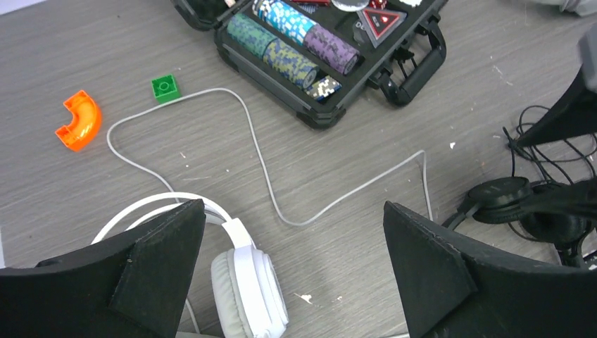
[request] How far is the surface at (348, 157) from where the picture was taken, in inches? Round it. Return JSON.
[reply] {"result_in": 16}
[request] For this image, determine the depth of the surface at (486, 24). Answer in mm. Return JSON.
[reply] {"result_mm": 485}
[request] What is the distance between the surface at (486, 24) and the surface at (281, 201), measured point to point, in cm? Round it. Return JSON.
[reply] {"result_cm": 43}
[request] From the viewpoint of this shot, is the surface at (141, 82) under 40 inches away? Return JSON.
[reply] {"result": true}
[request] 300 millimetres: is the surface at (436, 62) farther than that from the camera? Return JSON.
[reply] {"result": true}
